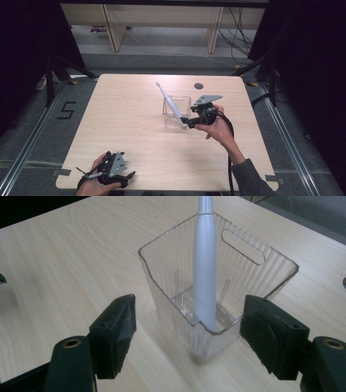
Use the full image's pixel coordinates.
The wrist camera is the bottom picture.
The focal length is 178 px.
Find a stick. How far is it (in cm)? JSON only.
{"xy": [204, 274], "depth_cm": 17.2}
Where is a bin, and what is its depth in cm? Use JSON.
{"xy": [171, 265], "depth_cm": 21.1}
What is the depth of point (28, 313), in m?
0.255
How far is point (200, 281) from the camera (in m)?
0.174
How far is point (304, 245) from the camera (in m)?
0.322
